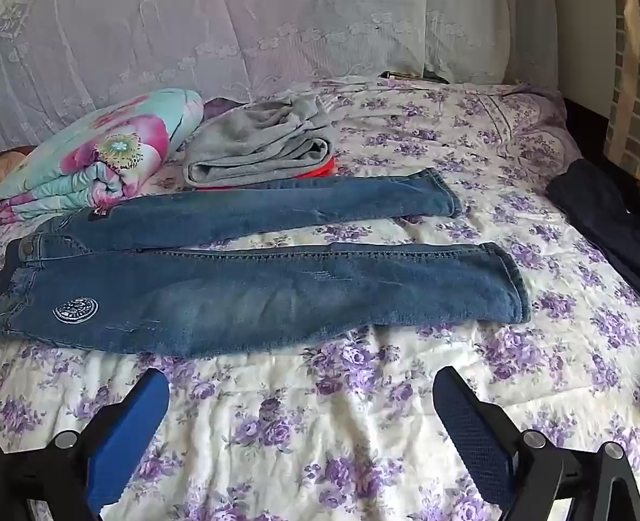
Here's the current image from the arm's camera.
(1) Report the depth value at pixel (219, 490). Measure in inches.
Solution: About 6.9 in.
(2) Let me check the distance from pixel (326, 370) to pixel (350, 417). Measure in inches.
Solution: About 1.8 in.
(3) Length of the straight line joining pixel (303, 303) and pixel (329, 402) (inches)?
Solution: About 4.1 in.
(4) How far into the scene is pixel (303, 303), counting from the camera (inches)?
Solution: About 12.1 in.
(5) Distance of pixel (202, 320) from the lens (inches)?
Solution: About 11.4 in.
